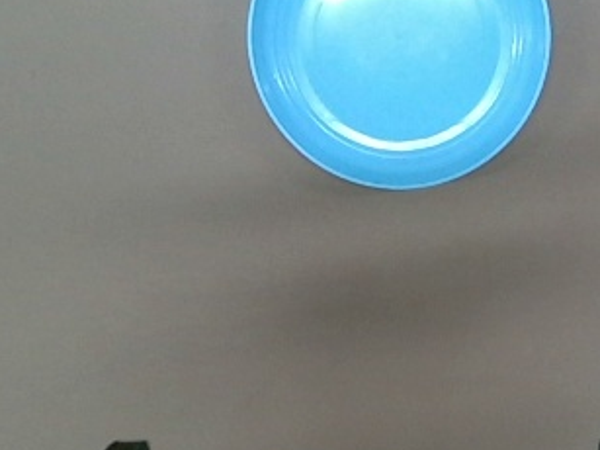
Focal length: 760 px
Tell me how far into the scene the blue plate at column 399, row 36 sits, measured from the camera. A rough figure will do. ~498 mm
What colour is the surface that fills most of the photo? Greyish brown
What depth would a depth sensor at the camera report for pixel column 544, row 282? A rough figure will do. ~537 mm
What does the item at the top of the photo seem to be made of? Shiny plastic
depth of pixel column 178, row 312
A rough figure will do. ~575 mm
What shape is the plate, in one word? Round
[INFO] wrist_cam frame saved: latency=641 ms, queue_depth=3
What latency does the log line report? The log line reports a latency of 641 ms.
